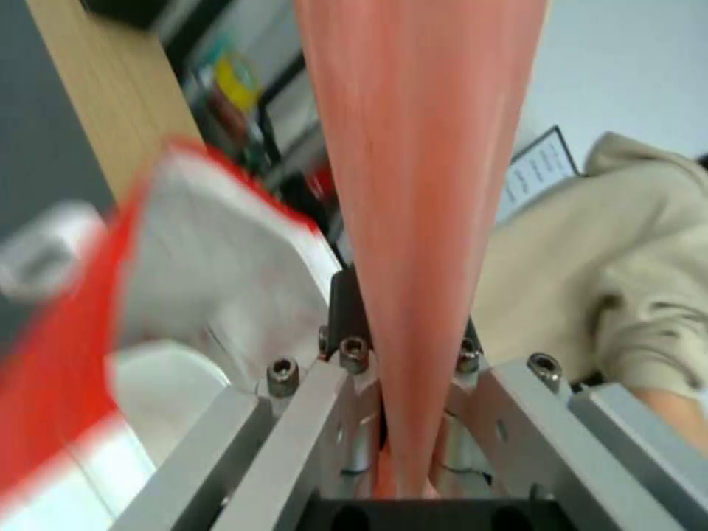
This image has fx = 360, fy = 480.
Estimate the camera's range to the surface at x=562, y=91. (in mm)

2011 millimeters

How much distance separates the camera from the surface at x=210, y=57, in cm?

96.0 centimeters

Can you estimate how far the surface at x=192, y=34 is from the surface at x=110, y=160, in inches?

18.7 inches

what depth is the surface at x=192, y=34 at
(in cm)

86.2 centimeters

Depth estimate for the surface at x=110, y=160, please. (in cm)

50.2 centimeters

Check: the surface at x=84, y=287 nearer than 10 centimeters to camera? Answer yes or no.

No

